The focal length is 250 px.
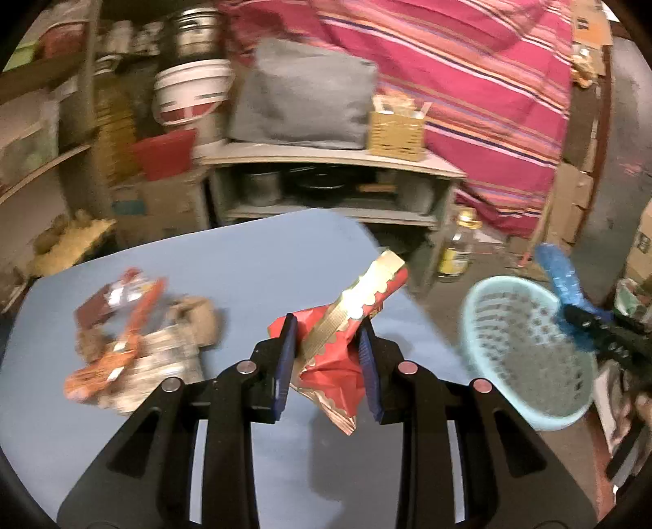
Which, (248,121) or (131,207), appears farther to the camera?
(248,121)

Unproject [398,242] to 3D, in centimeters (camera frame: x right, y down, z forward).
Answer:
(30.8, -7.3, 104.6)

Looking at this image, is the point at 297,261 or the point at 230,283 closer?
the point at 230,283

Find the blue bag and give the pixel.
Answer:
(557, 277)

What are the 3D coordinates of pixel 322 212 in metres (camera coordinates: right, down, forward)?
(-0.007, -0.091, 0.482)

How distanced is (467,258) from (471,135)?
22.34 inches

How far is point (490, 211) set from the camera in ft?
3.747

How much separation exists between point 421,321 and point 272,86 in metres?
0.737

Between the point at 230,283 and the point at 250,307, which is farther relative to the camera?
the point at 230,283

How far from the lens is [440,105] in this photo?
0.823m

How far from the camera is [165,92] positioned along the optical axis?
611 mm

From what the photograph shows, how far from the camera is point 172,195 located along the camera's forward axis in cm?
56.9

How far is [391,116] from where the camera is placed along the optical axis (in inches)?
23.70

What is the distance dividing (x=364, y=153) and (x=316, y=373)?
0.700m

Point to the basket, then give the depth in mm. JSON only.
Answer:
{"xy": [526, 354], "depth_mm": 324}

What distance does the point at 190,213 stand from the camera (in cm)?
59.1

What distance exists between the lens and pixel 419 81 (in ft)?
2.519

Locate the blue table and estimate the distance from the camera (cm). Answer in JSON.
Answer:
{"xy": [253, 261], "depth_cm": 35.8}

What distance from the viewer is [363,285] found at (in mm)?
105

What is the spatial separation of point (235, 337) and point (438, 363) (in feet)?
0.717
